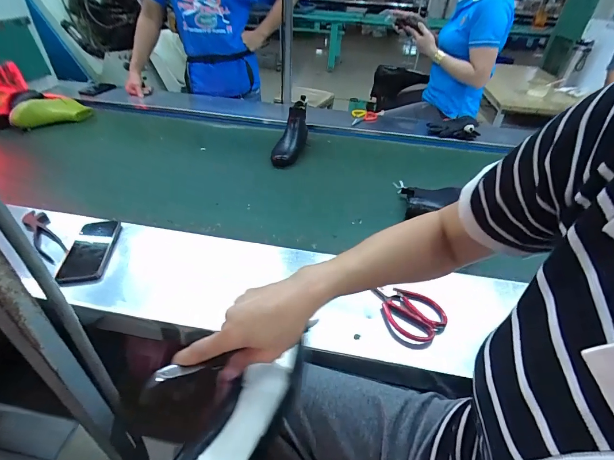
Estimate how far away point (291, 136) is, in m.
1.113
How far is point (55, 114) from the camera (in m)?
1.215
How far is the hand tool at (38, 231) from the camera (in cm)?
69.6
